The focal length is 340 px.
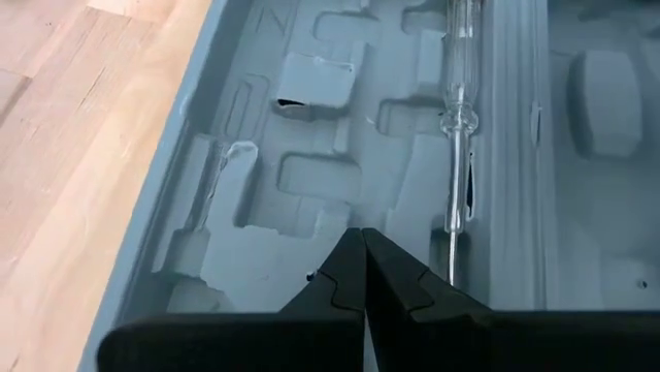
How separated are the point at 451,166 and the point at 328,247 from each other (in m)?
0.059

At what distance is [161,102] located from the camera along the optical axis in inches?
5.91

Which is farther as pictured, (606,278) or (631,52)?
(631,52)

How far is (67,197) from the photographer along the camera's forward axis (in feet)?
0.447

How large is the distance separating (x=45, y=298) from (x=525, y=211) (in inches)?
7.17

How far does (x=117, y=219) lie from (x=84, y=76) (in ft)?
0.244

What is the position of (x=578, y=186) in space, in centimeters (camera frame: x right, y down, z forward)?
(10.0, -0.1, 13.5)

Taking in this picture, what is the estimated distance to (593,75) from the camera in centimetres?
14.8

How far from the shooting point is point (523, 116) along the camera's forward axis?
0.133 metres

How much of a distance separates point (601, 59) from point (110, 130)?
0.223 meters

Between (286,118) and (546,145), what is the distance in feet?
0.348

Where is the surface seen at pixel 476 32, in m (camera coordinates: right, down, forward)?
(0.064, -0.070, 0.148)

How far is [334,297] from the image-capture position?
0.207ft

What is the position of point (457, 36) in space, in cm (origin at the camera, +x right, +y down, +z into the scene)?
(5.6, -6.8, 14.9)

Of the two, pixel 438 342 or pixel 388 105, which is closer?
pixel 438 342

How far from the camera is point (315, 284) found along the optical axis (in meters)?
0.068

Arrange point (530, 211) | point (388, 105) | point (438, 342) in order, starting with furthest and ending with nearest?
1. point (388, 105)
2. point (530, 211)
3. point (438, 342)

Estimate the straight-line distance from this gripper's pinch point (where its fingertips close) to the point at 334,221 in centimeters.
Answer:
2.4

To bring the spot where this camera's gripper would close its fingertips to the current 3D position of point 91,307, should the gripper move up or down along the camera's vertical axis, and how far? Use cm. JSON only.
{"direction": "down", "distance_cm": 2.5}

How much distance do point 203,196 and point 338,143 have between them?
0.060 meters

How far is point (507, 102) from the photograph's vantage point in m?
0.135

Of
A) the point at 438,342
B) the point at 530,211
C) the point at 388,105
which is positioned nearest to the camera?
the point at 438,342

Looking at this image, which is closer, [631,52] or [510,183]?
[510,183]

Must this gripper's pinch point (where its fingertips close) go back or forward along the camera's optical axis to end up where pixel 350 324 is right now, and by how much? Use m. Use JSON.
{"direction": "back", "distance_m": 0.075}

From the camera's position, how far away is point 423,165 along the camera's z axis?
0.136 m

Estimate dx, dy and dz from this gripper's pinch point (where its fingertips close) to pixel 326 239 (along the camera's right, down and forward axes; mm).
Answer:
(-13, 0, 18)

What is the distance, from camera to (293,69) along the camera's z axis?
0.151m
